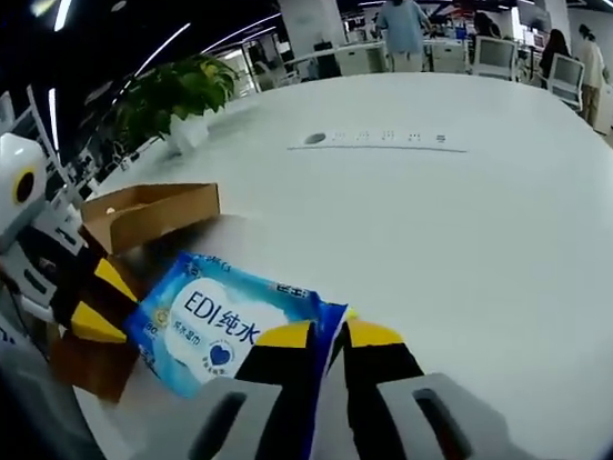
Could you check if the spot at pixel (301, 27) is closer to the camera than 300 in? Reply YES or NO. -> YES
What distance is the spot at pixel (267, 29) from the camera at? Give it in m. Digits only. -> 4.043
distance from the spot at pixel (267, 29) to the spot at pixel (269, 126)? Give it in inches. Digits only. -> 229.1
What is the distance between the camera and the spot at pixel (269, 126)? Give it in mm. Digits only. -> 524
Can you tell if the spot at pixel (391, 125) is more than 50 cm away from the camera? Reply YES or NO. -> NO
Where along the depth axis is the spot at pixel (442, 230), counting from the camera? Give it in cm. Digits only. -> 18.8
